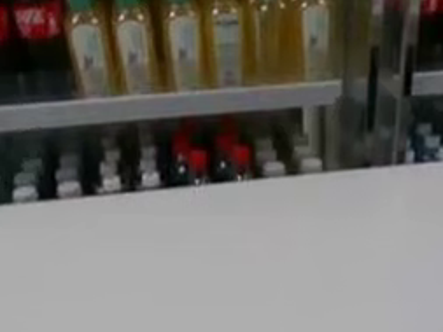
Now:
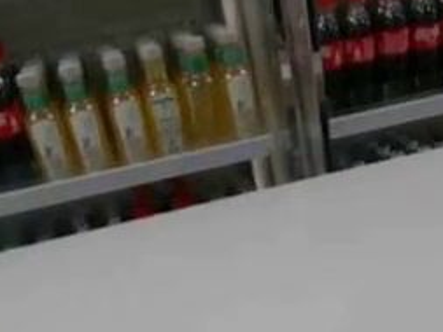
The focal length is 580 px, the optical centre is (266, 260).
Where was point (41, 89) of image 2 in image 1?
out of view
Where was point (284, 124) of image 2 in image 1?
[360, 71]
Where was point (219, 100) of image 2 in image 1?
[290, 31]
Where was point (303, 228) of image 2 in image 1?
[431, 237]
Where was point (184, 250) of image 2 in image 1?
[277, 243]
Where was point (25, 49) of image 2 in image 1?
out of view
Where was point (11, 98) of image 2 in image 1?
out of view
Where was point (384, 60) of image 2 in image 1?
out of view
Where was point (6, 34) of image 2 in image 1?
out of view
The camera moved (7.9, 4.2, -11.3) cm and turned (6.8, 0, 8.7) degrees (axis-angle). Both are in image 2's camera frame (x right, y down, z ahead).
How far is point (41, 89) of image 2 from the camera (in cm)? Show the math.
Same point in image 1: out of view, so can't triangulate
Depth by eye ≈ 101.3 cm
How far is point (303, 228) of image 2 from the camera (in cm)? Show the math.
Same point in image 1: (431, 237)
Lens distortion: small
With the camera's turn undone = (431, 237) rotated by (-6.8, 0, -8.7) degrees = (431, 281)
Parallax in x = 431 − 303 = 128 px
Pixels from centre = 431 − 266 = 165 px
Depth = (focal length × move right − pixels from centre × move ahead) / parallax = (580 × 7.9 − 165 × (-11.3)) / 128 = (4582 − (-1864.5)) / 128 = 6446.5 / 128 = 50.4 cm
